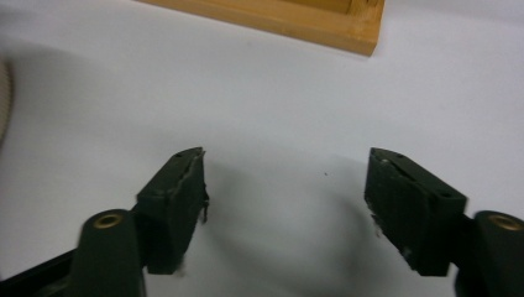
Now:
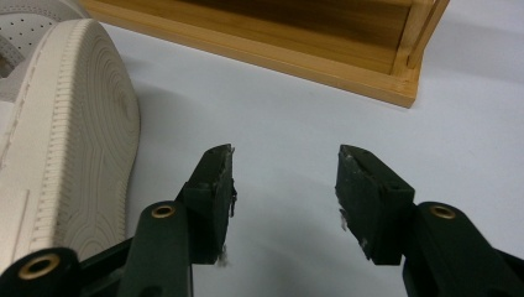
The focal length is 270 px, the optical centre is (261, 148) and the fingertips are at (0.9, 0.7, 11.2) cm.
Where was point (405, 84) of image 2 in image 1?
[365, 26]
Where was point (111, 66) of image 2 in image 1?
out of view
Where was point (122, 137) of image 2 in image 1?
out of view
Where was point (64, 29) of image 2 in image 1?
out of view
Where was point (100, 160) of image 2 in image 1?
out of view
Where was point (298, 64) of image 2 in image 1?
[231, 6]
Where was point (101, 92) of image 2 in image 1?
out of view
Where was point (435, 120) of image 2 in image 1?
[400, 69]
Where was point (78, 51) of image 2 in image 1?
out of view
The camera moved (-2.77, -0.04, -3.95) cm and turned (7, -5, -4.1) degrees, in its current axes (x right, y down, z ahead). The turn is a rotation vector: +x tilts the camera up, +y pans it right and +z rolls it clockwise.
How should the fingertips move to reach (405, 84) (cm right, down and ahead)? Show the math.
Match in image 1: (365, 26)
Lens distortion: small
With the camera's turn undone = (365, 26) rotated by (-7, 5, 4.1) degrees = (395, 68)
Shift in y = 68 - 84 = -16 px
Pixels from centre = 68 - 148 = -80 px
Depth = (focal length × move down - pixels from centre × move ahead) / shift = (270 × (-0.04) - (-80) × (-3.95)) / (-16) = (-10.8 - 316) / (-16) = -326.8 / (-16) = 20.4 cm
Right of the camera = (x - centre x) × depth / focal length = (405 - 261) × 20.4 / 270 = 10.9 cm
Down from the camera = (y - centre y) × depth / focal length = (84 - 148) × 20.4 / 270 = -4.8 cm
Offset = (right, down, depth) - fingertips = (10.9, -4.8, 20.4) - (0.9, 0.7, 11.2) = (10.0, -5.5, 9.2) cm
Would the fingertips close on that exact spot? no
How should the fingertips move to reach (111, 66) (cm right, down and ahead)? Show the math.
Match in image 1: out of view, so can't triangulate
Depth by eye ≈ 15.0 cm
Right of the camera = (x - centre x) × depth / focal length = (111 - 261) × 15.0 / 270 = -8.3 cm
Down from the camera = (y - centre y) × depth / focal length = (66 - 148) × 15.0 / 270 = -4.6 cm
Offset = (right, down, depth) - fingertips = (-8.3, -4.6, 15.0) - (0.9, 0.7, 11.2) = (-9.2, -5.3, 3.8) cm
Would the fingertips close on that exact spot? no
